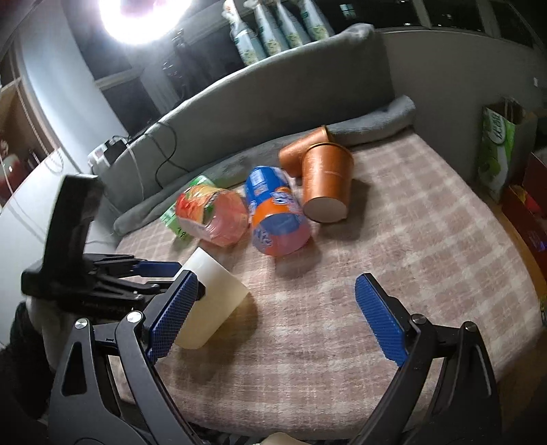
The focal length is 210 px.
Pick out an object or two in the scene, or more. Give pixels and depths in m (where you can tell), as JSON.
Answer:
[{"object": "cup", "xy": [218, 302], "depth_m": 0.190}, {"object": "green bag", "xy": [495, 150]}]

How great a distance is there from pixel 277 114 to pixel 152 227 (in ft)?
1.329

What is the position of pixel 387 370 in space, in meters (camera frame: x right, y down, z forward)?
(0.089, 0.121, 0.115)

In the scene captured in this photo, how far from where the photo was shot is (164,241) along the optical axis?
0.404m

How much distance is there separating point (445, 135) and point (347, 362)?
514 mm

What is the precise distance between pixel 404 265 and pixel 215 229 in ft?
0.742

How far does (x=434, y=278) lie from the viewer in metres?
0.145

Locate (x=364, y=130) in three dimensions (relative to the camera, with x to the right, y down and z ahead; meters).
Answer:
(0.150, -0.143, 0.307)

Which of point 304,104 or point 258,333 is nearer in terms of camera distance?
point 258,333

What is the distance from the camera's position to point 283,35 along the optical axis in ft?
1.272

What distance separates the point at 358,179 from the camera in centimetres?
28.3

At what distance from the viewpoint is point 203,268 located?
191 millimetres

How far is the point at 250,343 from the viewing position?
7.21 inches

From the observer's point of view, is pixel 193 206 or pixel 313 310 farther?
pixel 193 206

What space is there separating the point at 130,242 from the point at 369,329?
1.960 feet

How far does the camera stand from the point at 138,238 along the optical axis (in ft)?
1.564

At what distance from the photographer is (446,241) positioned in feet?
0.520
